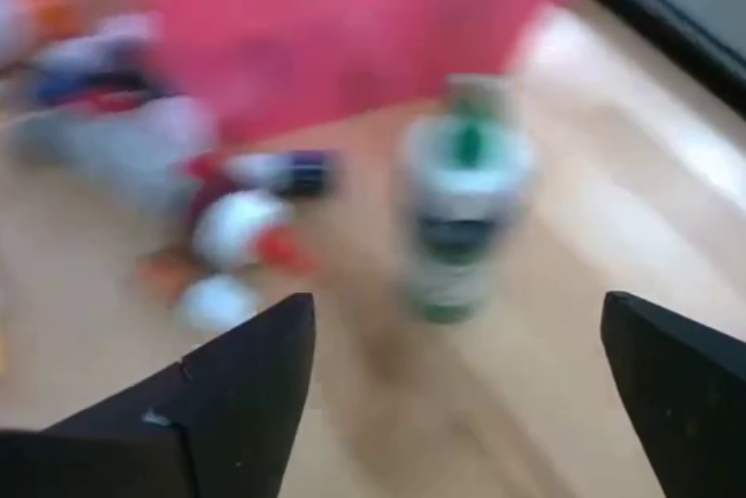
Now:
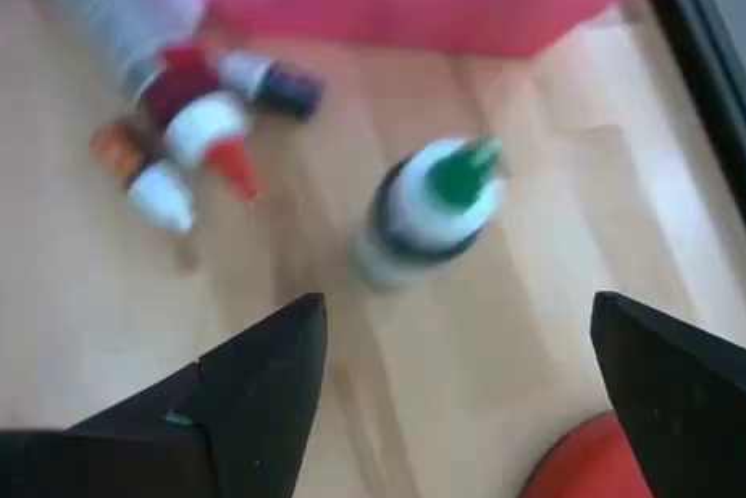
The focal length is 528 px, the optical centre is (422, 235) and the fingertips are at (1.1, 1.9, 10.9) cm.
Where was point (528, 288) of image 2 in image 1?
[607, 269]
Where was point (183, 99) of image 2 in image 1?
[203, 206]
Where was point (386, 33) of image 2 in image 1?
[375, 92]
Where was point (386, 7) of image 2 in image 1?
[364, 64]
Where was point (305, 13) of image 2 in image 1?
[298, 99]
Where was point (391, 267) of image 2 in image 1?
[452, 280]
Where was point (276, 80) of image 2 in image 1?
[293, 164]
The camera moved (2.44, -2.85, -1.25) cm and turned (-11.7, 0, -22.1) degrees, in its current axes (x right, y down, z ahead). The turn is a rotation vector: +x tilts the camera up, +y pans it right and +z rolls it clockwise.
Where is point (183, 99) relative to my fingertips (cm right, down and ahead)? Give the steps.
Same point in image 1: (203, 206)
Lens distortion: small
Corrected for the turn = (203, 206) rotated by (11.7, 0, 22.1) degrees = (242, 12)
Shift in y = 12 - 99 = -87 px
Pixels from centre = 12 - 235 = -223 px
Depth = (focal length * move down - pixels from centre * move ahead) / shift = (528 * (-2.85) - (-223) * (-1.25)) / (-87) = (-1504.8 - 278.75) / (-87) = -1783.55 / (-87) = 20.5 cm
Right of the camera = (x - centre x) * depth / focal length = (183 - 422) * 20.5 / 528 = -9.3 cm
Down from the camera = (y - centre y) * depth / focal length = (99 - 235) * 20.5 / 528 = -5.3 cm
From the fingertips = (right, down, depth) - fingertips = (-9.3, -5.3, 20.5) - (1.1, 1.9, 10.9) = (-10.4, -7.2, 9.6) cm
Would the fingertips close on that exact spot? no
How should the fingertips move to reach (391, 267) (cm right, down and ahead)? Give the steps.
Same point in image 1: (452, 280)
Lens distortion: small
Corrected for the turn = (452, 280) rotated by (11.7, 0, 22.1) degrees = (454, 182)
Shift in y = 182 - 267 = -85 px
Pixels from centre = 182 - 235 = -53 px
Depth = (focal length * move down - pixels from centre * move ahead) / shift = (528 * (-2.85) - (-53) * (-1.25)) / (-85) = (-1504.8 - 66.25) / (-85) = -1571.05 / (-85) = 18.5 cm
Right of the camera = (x - centre x) * depth / focal length = (391 - 422) * 18.5 / 528 = -1.1 cm
Down from the camera = (y - centre y) * depth / focal length = (267 - 235) * 18.5 / 528 = 1.1 cm
From the fingertips = (right, down, depth) - fingertips = (-1.1, 1.1, 18.5) - (1.1, 1.9, 10.9) = (-2.2, -0.8, 7.6) cm
Would the fingertips close on that exact spot? no
